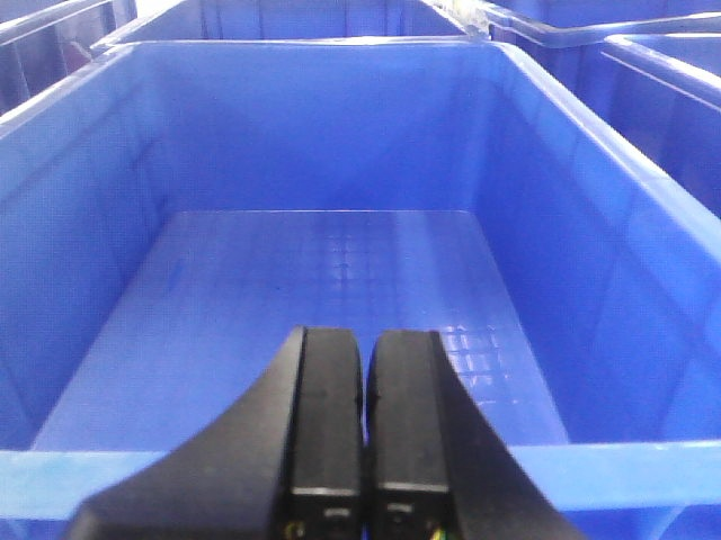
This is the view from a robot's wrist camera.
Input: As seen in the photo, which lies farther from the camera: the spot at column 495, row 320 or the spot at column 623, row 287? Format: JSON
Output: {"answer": "spot at column 495, row 320"}
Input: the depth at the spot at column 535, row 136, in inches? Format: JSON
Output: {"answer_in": 14.3}
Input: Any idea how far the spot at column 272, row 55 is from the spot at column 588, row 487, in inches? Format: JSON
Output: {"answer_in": 16.5}
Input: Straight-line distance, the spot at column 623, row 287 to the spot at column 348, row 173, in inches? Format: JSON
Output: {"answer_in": 11.9}
